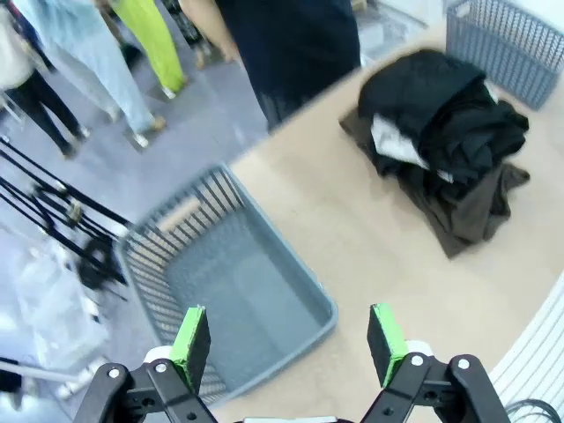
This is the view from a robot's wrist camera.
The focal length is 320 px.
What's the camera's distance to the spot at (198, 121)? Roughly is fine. Maybe 206 cm.
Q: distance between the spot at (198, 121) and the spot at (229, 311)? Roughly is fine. Around 180 cm, point to point.
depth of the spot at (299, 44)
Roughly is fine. Maybe 65 cm.
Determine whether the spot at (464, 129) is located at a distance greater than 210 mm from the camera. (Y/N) Y
